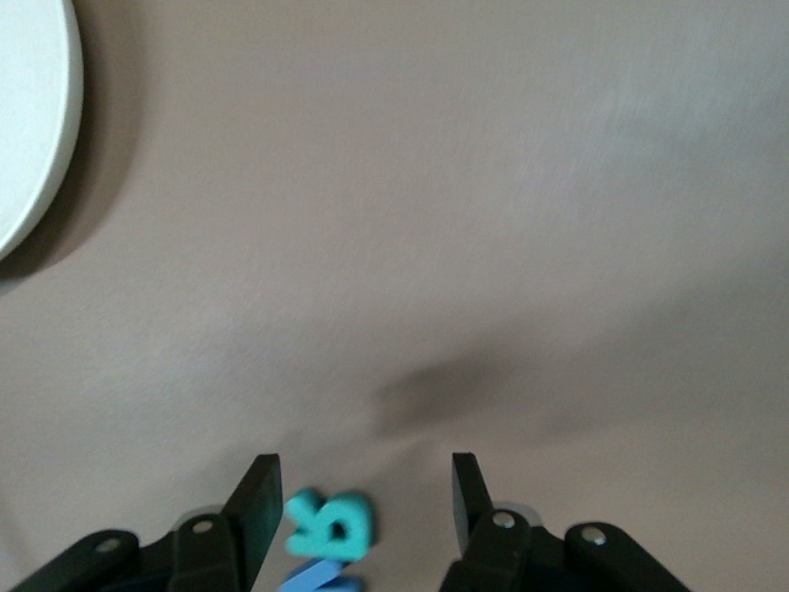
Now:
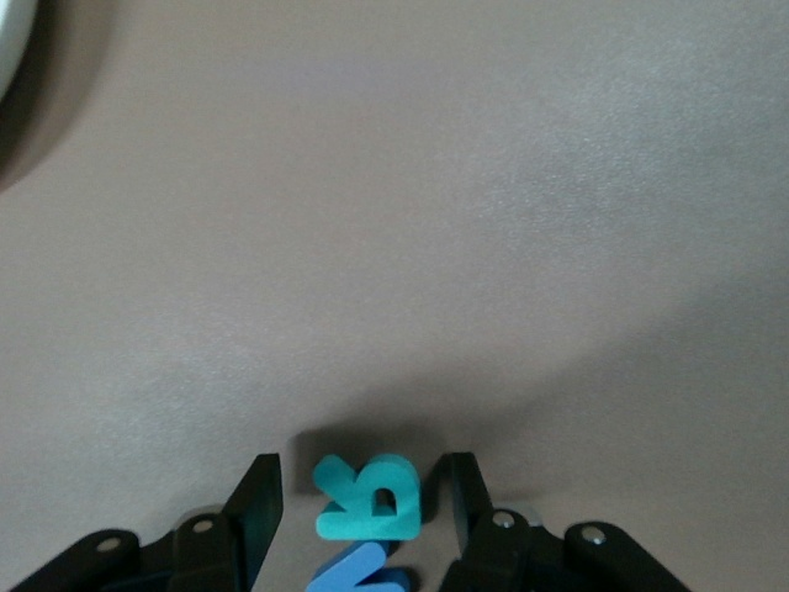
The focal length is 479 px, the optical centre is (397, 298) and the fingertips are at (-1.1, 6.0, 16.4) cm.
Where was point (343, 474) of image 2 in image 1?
[305, 509]
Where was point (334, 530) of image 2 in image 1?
[297, 549]
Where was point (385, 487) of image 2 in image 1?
[339, 522]
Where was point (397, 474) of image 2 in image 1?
[350, 512]
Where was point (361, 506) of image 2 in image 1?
[319, 534]
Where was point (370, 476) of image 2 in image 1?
[328, 512]
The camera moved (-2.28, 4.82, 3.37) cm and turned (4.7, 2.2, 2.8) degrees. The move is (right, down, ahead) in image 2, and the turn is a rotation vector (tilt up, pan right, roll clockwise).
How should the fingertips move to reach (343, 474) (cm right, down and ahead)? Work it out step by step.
In image 1: (305, 509)
Lens distortion: small
Without the rotation = (305, 509) rotated by (-4.7, -2.2, -2.8) degrees = (293, 565)
Shift in y = 565 − 474 = 91 px
Pixels from centre = 565 − 298 = 267 px
Depth = (focal length × move down − pixels from centre × move ahead) ÷ shift = (479 × 4.82 − 267 × 3.37) ÷ 91 = (2308.78 − 899.79) ÷ 91 = 1408.99 ÷ 91 = 15.5 cm
Right of the camera = (x − centre x) × depth ÷ focal length = (343 − 397) × 15.5 ÷ 479 = -1.7 cm
Down from the camera = (y − centre y) × depth ÷ focal length = (474 − 298) × 15.5 ÷ 479 = 5.7 cm
Offset = (right, down, depth) − fingertips = (-1.7, 5.7, 15.5) − (-1.1, 6.0, 16.4) = (-0.6, -0.3, -0.9) cm
Between the fingers? yes
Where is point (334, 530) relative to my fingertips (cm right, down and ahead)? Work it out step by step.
In image 1: (297, 549)
Lens distortion: small
Without the rotation = (297, 549) rotated by (-4.7, -2.2, -2.8) degrees = (286, 609)
Shift in y = 609 − 530 = 79 px
Pixels from centre = 609 − 298 = 311 px
Depth = (focal length × move down − pixels from centre × move ahead) ÷ shift = (479 × 4.82 − 311 × 3.37) ÷ 79 = (2308.78 − 1048.07) ÷ 79 = 1260.71 ÷ 79 = 16.0 cm
Right of the camera = (x − centre x) × depth ÷ focal length = (334 − 397) × 16.0 ÷ 479 = -2.1 cm
Down from the camera = (y − centre y) × depth ÷ focal length = (530 − 298) × 16.0 ÷ 479 = 7.7 cm
Offset = (right, down, depth) − fingertips = (-2.1, 7.7, 16.0) − (-1.1, 6.0, 16.4) = (-1.0, 1.7, -0.4) cm
Between the fingers? maybe
